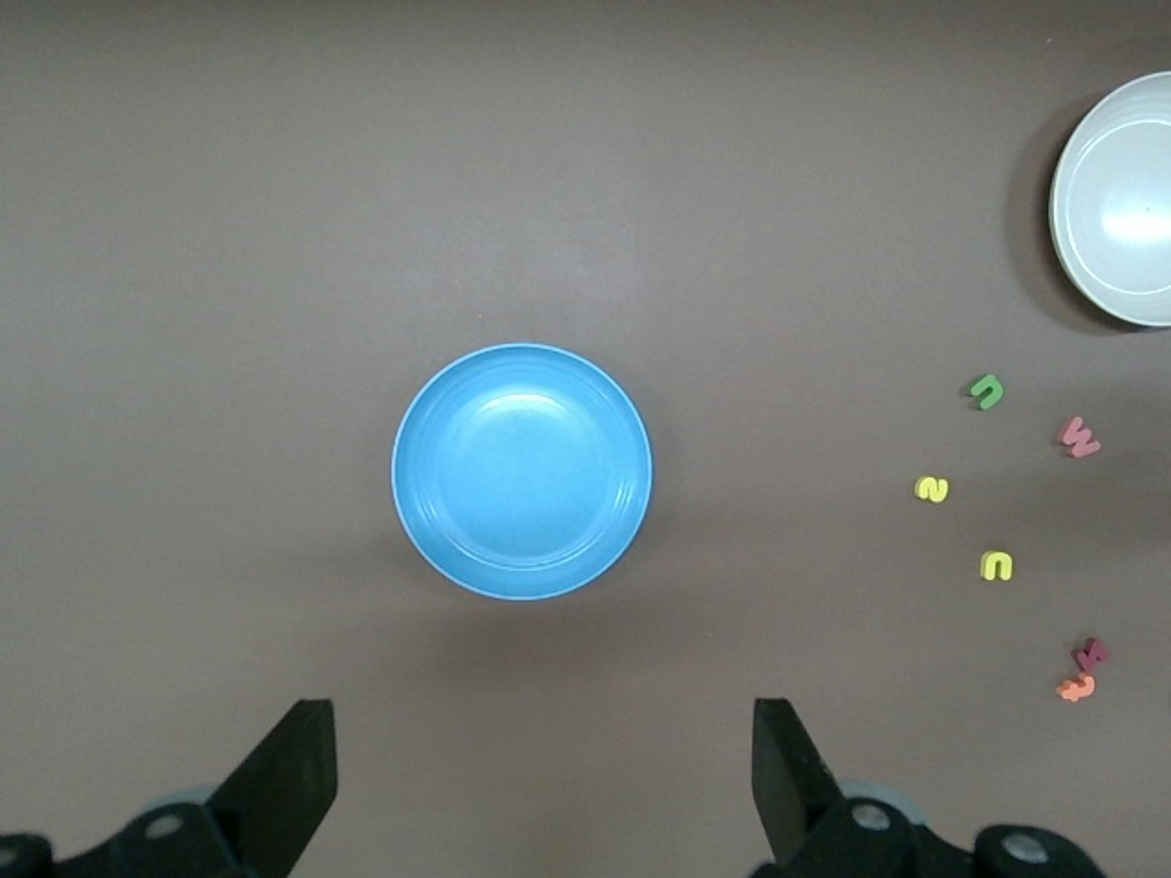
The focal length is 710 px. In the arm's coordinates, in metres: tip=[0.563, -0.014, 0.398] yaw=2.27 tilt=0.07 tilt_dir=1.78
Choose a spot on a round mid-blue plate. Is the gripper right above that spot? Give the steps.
Round mid-blue plate: at (522, 447)
Going straight down, the gripper lands at: (546, 465)
Offset right in the image ~ -0.019 m
Offset up in the image ~ 0.015 m
Image right, in the arm's axes = (cos(yaw), sin(yaw)) = (cos(2.27), sin(2.27)) = (-0.644, 0.765)
Image up, in the arm's axes = (-sin(yaw), cos(yaw)) = (-0.765, -0.644)
Move = offset right * image right + offset up * image up = -0.019 * (-0.644, 0.765) + 0.015 * (-0.765, -0.644) = (0.001, -0.024) m
Target = tip + move = (0.563, -0.014) + (0.001, -0.024) = (0.564, -0.038) m
Length of the move = sqrt(0.001**2 + (-0.024)**2) = 0.024 m
Lined up (within 0.02 m)? 0.024 >= 0.02, so no
